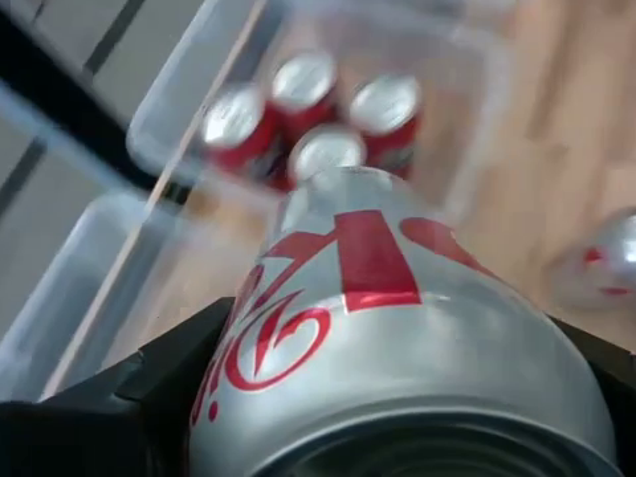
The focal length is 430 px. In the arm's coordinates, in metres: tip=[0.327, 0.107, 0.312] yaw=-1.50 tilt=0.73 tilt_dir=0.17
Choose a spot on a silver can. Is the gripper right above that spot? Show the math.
Silver can: at (395, 358)
Where the gripper would land: (372, 317)
Offset right in the image ≈ 0.003 m
Offset up in the image ≈ -0.015 m
Image right, in the arm's axes = (cos(yaw), sin(yaw)) = (cos(-1.50), sin(-1.50)) = (0.071, -0.997)
Image up, in the arm's axes = (-sin(yaw), cos(yaw)) = (0.997, 0.071)
Move = offset right * image right + offset up * image up = 0.003 * (0.071, -0.997) + (-0.015) * (0.997, 0.071) = (-0.015, -0.004) m
Target = tip + move = (0.327, 0.107) + (-0.015, -0.004) = (0.312, 0.103) m
Length of the move = sqrt((-0.015)^2 + (-0.004)^2) = 0.016 m
Lined up (within 0.02 m)? 0.016 < 0.02, so yes
